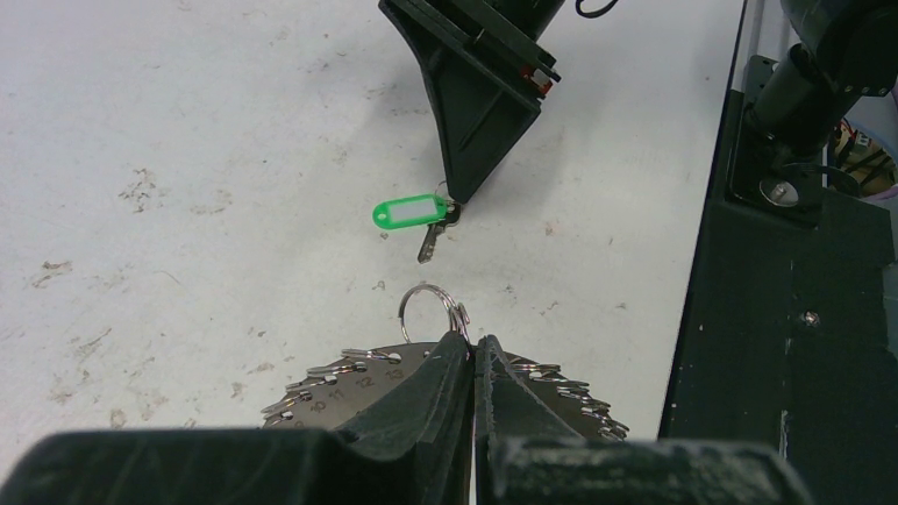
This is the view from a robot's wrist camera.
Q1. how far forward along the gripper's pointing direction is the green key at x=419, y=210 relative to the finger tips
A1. Moving straight along its axis, the tool tip reaches the level of the green key at x=419, y=210 after 16.8 centimeters.

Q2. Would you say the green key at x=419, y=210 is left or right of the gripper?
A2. In this image, the green key at x=419, y=210 sits on the gripper's left.

